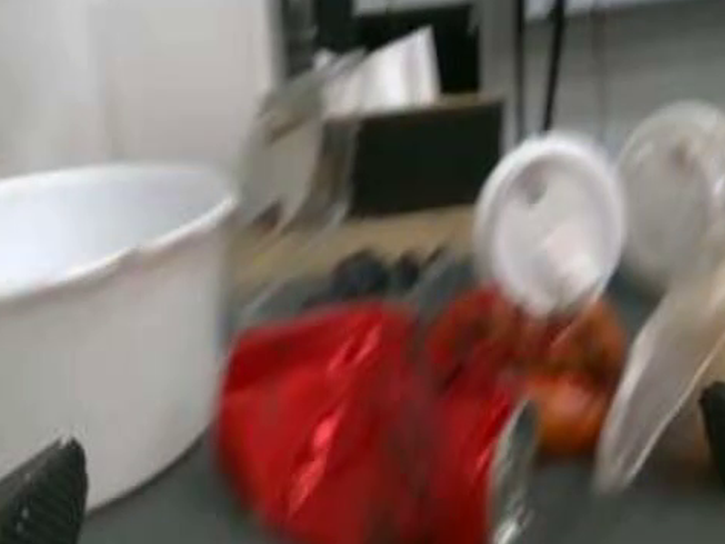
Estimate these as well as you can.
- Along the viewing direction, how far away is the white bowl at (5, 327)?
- Approximately 0.275 metres
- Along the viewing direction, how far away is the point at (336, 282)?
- Approximately 0.532 metres
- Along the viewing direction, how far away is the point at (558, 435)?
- Approximately 0.327 metres
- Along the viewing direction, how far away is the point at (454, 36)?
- Approximately 2.684 metres
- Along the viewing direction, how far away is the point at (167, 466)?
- Approximately 0.344 metres
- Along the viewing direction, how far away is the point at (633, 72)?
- Approximately 2.885 metres
